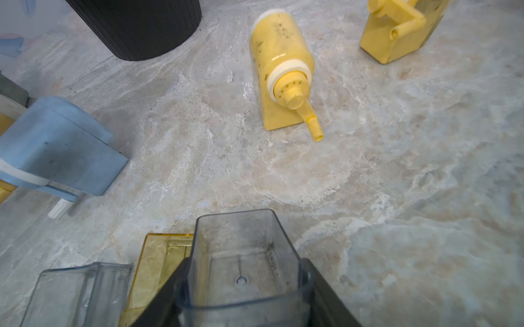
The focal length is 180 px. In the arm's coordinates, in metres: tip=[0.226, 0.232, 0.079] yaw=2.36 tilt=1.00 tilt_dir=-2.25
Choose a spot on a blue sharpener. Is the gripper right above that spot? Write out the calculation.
Blue sharpener: pixel (59, 147)
Where the gripper would land: (264, 271)
Offset right in the image ≈ -0.169 m
Offset up in the image ≈ 0.087 m
Image right, in the arm's axes = (cos(yaw), sin(yaw)) = (cos(2.36), sin(2.36)) = (-0.710, 0.704)
Image up, in the arm's axes = (-sin(yaw), cos(yaw)) = (-0.704, -0.710)
Move = offset right * image right + offset up * image up = -0.169 * (-0.710, 0.704) + 0.087 * (-0.704, -0.710) = (0.059, -0.181) m
Target = tip + move = (0.226, 0.232) + (0.059, -0.181) = (0.285, 0.051) m
Distance to move = sqrt(0.059^2 + (-0.181)^2) = 0.190 m
Lined up (within 0.02 m)? 0.190 >= 0.02, so no
